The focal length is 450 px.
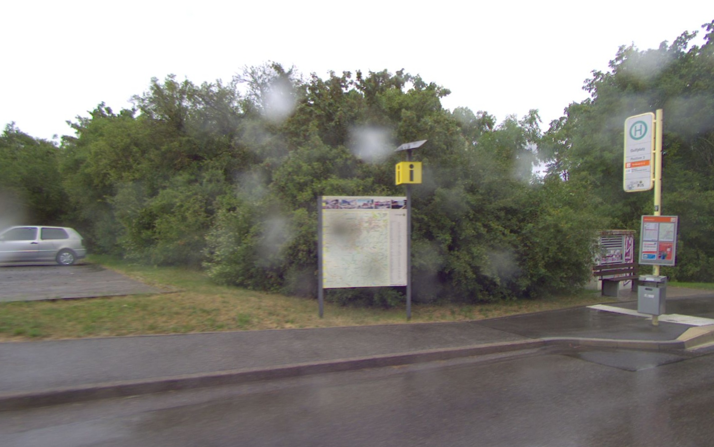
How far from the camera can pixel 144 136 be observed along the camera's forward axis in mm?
15931

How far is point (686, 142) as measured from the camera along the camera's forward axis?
94.8 feet

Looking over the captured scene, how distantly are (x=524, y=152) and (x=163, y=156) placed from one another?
12.9 meters

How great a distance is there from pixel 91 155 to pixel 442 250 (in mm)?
13743

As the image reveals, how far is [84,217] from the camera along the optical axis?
2518 cm

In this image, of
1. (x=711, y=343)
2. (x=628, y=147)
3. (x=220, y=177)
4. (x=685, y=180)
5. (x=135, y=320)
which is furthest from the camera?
(x=685, y=180)

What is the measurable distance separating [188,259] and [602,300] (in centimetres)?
1075

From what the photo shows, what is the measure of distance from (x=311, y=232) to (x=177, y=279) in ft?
10.6

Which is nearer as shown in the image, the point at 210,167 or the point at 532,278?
the point at 532,278

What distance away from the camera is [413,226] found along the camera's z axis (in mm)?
9039

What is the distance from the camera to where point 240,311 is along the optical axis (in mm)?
6858

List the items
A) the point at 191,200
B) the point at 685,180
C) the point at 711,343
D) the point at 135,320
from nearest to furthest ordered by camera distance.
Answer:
the point at 135,320, the point at 711,343, the point at 191,200, the point at 685,180

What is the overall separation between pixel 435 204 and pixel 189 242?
22.9ft

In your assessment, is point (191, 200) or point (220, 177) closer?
point (191, 200)

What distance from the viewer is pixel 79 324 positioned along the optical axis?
5.62 meters

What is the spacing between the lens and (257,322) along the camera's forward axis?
6.70m

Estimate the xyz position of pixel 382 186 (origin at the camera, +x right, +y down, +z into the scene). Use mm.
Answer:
(561, -764, 9837)

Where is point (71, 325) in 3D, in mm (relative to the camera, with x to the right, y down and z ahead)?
(-3650, 1246, 5574)

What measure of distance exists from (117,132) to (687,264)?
23.3m

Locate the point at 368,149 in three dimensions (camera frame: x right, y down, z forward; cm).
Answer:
(30, -192, 1225)

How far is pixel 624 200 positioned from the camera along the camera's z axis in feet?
73.8

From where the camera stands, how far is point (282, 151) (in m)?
11.9

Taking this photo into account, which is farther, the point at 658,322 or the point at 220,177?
the point at 220,177
